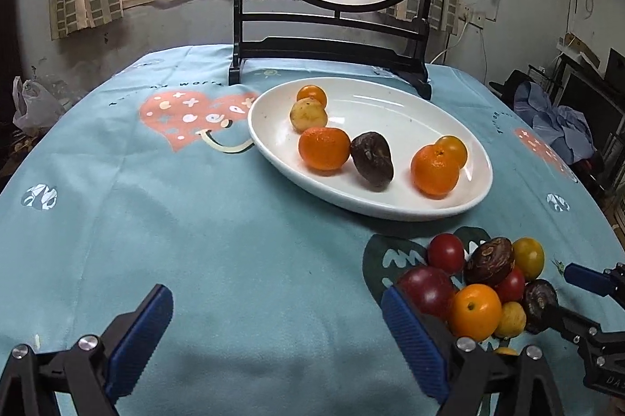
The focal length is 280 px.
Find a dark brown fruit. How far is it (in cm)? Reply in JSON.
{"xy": [369, 148], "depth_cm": 20.3}
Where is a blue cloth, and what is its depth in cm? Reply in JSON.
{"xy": [277, 391], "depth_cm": 11.9}
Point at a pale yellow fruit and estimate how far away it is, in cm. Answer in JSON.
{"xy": [307, 114], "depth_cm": 25.9}
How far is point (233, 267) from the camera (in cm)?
17.0
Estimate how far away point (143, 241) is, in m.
0.178
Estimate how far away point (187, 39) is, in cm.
90.7
